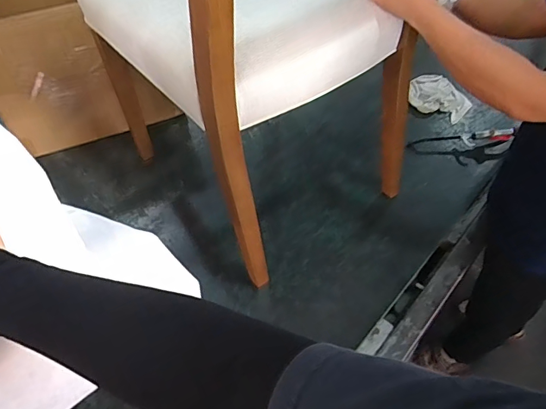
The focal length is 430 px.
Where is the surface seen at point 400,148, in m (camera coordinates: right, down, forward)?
(0.294, -0.127, 0.979)

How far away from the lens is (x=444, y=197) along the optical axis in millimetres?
1048

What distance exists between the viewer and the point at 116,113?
1.168 metres

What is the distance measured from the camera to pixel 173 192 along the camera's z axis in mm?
1081

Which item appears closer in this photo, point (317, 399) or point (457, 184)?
point (317, 399)

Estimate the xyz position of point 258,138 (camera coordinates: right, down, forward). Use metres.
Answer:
(-0.040, -0.186, 1.220)

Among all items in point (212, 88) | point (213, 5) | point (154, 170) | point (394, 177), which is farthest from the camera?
point (154, 170)

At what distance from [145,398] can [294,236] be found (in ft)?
2.157

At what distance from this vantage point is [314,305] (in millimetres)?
848

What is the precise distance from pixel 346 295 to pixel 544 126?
0.460 metres

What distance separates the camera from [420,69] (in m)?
1.382

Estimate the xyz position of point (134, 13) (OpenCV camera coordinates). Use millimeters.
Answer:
(-217, -300, 697)

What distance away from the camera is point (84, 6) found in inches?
32.71

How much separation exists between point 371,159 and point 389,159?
144mm

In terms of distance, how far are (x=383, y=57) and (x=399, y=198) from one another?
369 millimetres

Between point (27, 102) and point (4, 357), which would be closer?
point (4, 357)

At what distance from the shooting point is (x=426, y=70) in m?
1.358

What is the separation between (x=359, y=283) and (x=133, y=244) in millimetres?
497

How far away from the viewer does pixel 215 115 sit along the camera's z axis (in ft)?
2.001

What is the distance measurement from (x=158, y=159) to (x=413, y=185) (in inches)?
26.51

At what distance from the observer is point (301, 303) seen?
843mm

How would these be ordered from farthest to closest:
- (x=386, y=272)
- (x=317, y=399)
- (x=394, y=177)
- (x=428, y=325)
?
(x=394, y=177) > (x=386, y=272) > (x=428, y=325) > (x=317, y=399)

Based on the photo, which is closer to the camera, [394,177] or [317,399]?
[317,399]
